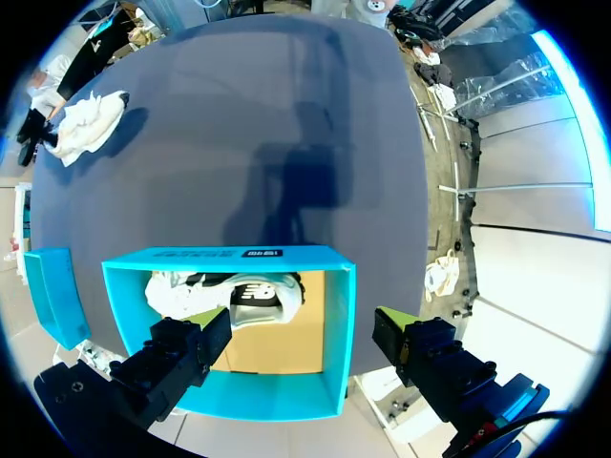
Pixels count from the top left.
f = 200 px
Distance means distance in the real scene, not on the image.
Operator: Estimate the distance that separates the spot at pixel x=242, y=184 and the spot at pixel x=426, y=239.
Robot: roughly 39.4 cm
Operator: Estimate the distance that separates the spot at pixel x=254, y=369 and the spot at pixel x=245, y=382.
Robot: roughly 3.7 cm
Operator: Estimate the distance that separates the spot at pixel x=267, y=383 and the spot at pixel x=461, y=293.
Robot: roughly 179.4 cm
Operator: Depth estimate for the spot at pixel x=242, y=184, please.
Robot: roughly 34.0 cm
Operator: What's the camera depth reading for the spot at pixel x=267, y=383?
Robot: roughly 34.2 cm
